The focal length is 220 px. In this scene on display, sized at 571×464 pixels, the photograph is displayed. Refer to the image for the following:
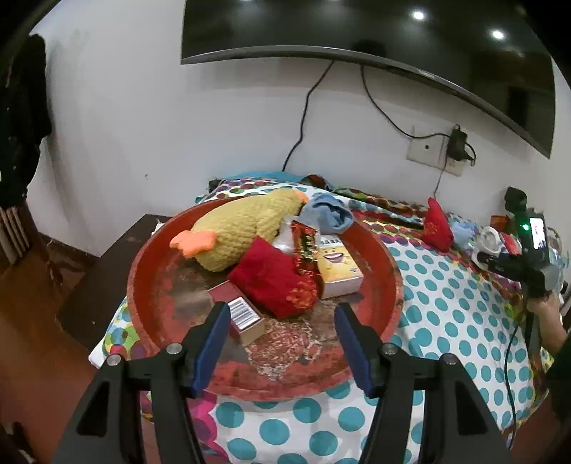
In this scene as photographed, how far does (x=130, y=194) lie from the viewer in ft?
2.092

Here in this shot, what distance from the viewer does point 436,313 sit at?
228mm

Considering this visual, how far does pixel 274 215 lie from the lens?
0.264 m

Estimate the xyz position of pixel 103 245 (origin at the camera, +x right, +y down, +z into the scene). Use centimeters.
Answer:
(-93.0, -0.9, 86.9)

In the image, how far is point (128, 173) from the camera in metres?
0.587

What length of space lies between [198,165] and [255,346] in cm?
50.3

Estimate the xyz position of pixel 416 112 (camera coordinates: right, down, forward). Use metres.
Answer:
(0.298, -0.296, 0.349)

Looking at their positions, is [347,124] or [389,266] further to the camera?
[347,124]

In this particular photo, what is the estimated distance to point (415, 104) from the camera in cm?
33.9

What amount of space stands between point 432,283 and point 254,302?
26.0 centimetres

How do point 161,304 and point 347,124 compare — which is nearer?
point 161,304

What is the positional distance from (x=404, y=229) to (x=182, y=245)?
390mm

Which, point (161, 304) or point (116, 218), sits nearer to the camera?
point (161, 304)

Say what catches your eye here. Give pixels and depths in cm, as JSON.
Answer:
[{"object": "worn red tray", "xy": [150, 285], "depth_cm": 23.4}, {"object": "glossy foil packet", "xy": [305, 246], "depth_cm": 22.7}, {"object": "smooth cardboard box", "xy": [339, 267], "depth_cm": 24.6}, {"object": "nubby knitted duck", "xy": [246, 228], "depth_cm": 24.2}, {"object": "soft red sock", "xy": [274, 282], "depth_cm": 20.8}]

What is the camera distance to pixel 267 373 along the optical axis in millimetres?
174

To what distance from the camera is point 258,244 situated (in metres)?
0.215

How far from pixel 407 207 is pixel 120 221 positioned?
100.6 centimetres

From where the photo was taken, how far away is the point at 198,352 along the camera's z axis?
7.3 cm
